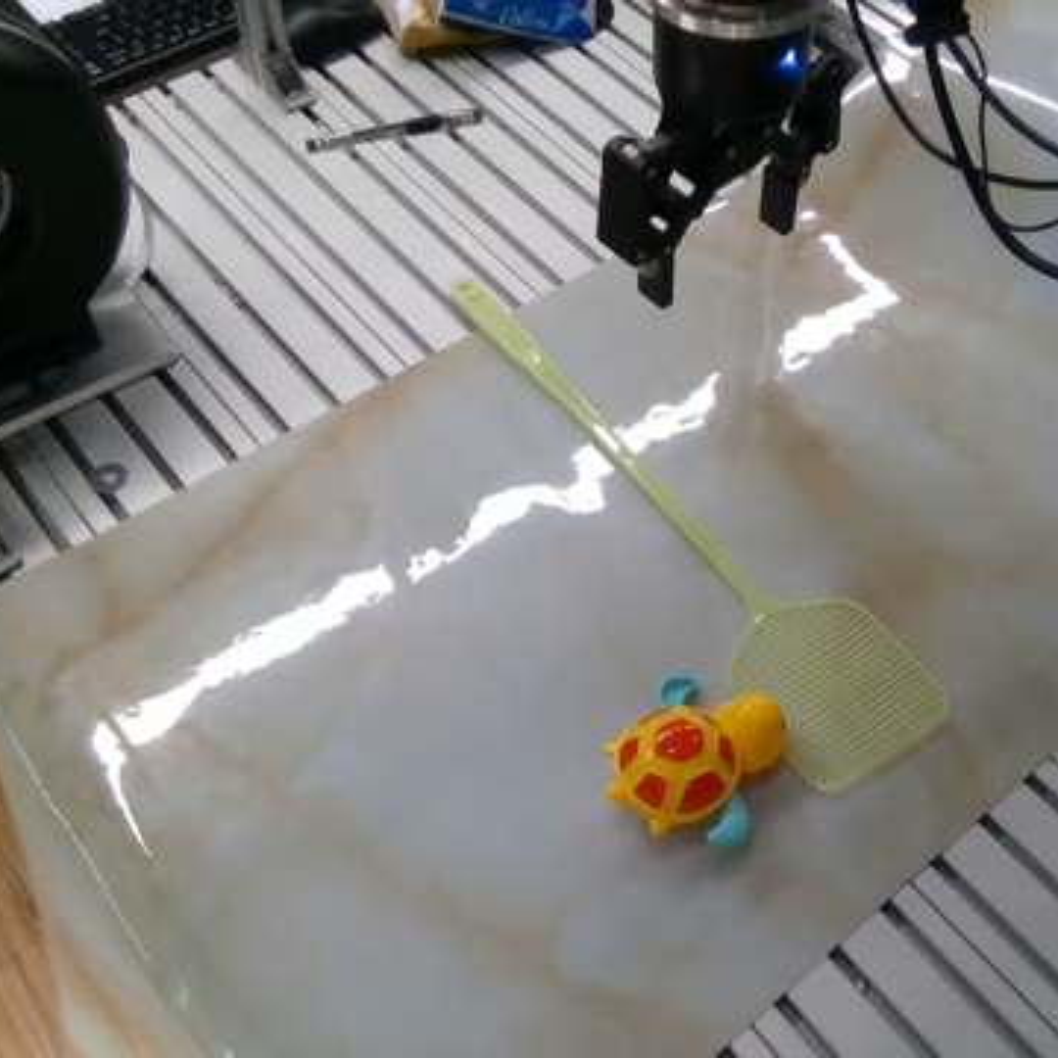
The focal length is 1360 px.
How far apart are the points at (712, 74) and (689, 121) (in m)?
0.033
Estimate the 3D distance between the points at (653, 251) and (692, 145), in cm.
6.0
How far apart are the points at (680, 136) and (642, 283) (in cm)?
9.1
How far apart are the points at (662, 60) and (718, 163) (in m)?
0.057
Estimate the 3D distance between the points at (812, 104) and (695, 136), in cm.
9.3
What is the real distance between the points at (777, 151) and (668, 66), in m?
0.087
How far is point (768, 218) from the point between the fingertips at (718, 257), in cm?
4.2
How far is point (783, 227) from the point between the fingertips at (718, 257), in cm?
4.3
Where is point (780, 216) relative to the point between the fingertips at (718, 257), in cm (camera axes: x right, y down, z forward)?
3.4, -2.5, 0.9
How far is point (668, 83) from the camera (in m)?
0.634
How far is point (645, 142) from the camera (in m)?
0.642
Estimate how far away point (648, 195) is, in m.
0.651
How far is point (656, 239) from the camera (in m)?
0.680
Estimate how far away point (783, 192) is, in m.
0.741
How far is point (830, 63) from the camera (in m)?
0.686
